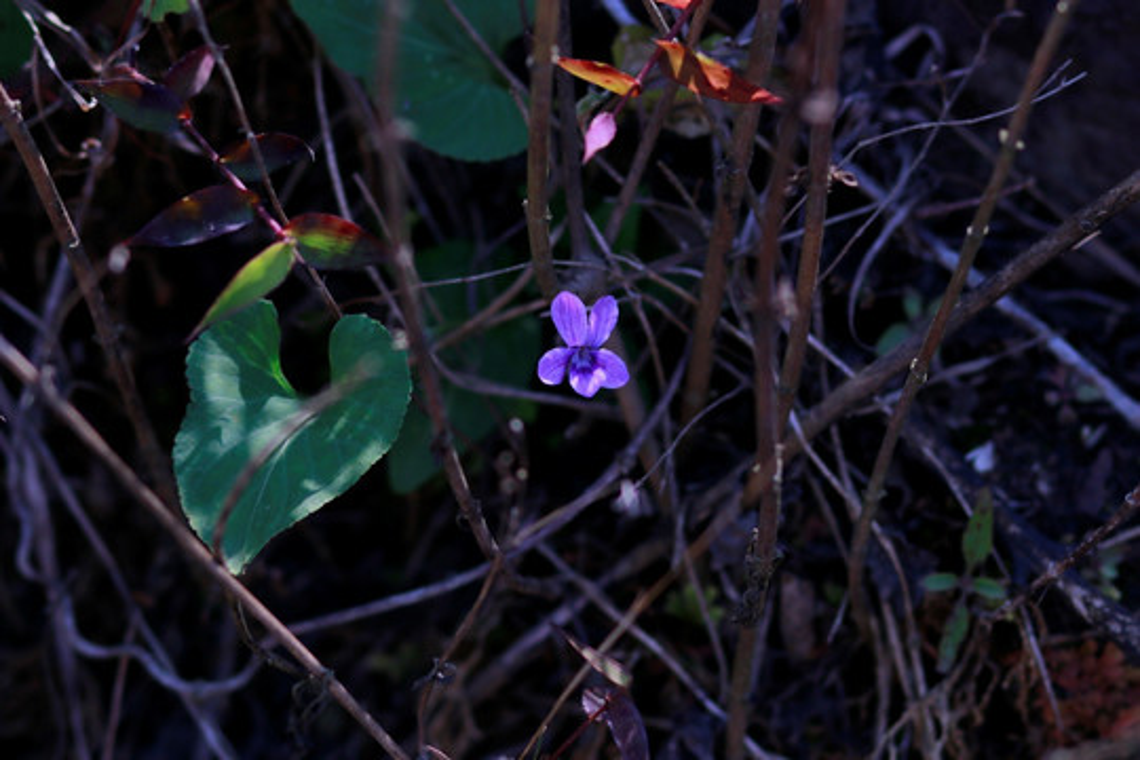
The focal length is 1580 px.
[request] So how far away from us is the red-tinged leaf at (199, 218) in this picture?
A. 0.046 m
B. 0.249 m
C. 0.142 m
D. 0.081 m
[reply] B
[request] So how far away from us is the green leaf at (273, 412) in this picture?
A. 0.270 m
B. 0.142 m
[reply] A
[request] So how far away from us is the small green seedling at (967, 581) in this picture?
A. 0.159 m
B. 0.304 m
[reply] B
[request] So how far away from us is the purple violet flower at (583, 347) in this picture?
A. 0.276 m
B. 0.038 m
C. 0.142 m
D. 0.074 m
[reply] A
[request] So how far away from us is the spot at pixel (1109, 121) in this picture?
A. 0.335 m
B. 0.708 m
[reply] A
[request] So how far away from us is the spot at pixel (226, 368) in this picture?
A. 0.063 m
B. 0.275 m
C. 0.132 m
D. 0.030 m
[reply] B
